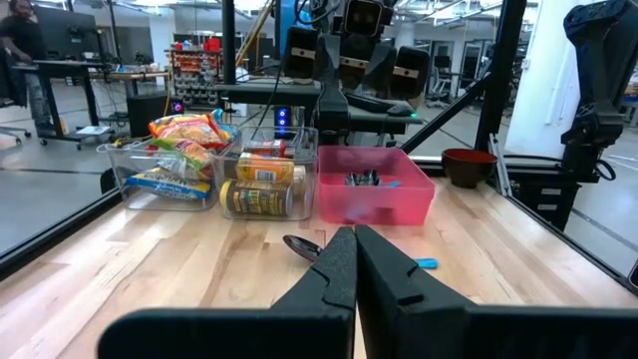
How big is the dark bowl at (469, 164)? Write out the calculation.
True span: about 9.9 cm
Edge pixels: (444, 168), (494, 168)
Apparent span = 494 - 444 = 50 px
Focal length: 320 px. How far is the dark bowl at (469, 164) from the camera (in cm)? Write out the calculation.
Distance = focal length * true span / apparent span = 320 * 9.9 / 50 = 63.4 cm
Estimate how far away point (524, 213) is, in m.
0.575
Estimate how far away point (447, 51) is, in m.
4.122
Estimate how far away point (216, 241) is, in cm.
45.1
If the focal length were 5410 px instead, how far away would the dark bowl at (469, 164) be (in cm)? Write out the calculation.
Distance = focal length * true span / apparent span = 5410 * 9.9 / 50 = 1071.2 cm
